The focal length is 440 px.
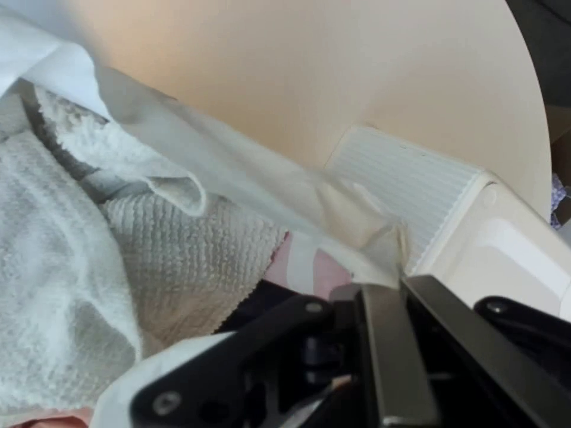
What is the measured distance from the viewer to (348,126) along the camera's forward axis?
0.443 m

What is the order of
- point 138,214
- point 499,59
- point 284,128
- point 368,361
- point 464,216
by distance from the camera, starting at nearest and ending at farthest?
point 368,361, point 138,214, point 464,216, point 284,128, point 499,59

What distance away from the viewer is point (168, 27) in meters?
0.340

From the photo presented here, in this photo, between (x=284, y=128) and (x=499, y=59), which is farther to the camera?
(x=499, y=59)

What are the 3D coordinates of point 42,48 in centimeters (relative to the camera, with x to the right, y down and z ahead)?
(-9.1, -6.2, 16.6)

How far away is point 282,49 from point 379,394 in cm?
35.6

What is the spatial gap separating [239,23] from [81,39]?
122 millimetres

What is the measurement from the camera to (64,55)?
6.61 inches

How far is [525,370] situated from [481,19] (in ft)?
1.582

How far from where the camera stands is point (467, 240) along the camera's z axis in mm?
314

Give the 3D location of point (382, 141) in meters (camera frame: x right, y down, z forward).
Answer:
(0.090, -0.068, 0.405)

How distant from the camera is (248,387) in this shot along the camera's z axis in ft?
0.297

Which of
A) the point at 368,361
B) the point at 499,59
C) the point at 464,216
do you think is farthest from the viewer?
the point at 499,59

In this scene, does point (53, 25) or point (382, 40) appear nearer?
point (53, 25)

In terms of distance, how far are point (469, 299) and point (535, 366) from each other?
0.265 m

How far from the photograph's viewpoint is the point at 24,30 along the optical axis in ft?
0.540

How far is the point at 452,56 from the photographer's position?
18.57 inches

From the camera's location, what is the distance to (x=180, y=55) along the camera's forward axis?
1.149 ft

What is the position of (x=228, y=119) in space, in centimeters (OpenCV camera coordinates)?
(-5.0, -8.3, 38.5)

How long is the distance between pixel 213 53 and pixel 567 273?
349 millimetres

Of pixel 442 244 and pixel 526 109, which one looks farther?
pixel 526 109

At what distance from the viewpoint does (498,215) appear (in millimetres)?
318

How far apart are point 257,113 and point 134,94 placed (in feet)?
0.754
